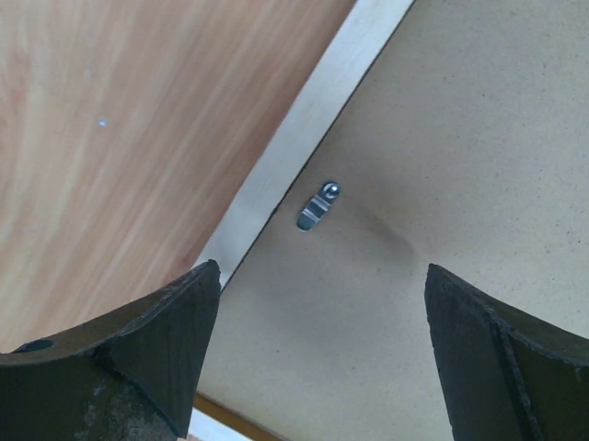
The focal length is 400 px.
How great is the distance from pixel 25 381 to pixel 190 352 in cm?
6.5

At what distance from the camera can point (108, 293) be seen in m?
0.193

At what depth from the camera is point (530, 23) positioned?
133 mm

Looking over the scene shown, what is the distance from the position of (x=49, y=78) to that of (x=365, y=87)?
0.124 meters

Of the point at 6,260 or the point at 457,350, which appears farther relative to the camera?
the point at 6,260

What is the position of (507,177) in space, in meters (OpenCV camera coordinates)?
(0.085, -0.017, 0.152)

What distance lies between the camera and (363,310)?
179mm

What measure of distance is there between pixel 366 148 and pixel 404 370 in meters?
0.108

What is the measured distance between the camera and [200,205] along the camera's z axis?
0.173 metres

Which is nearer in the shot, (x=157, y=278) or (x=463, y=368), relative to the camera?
(x=463, y=368)

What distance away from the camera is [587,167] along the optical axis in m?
0.145

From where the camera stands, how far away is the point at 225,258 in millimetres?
172

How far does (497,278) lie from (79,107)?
188 millimetres

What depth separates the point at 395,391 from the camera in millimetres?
191

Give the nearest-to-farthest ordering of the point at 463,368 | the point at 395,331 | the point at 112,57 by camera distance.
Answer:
the point at 463,368 < the point at 112,57 < the point at 395,331

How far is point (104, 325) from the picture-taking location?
0.089 metres

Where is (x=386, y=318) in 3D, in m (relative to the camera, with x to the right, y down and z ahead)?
(0.042, 0.045, 0.179)

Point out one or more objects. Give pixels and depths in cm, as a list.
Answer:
- similar silver clip (318,204): 16.2 cm
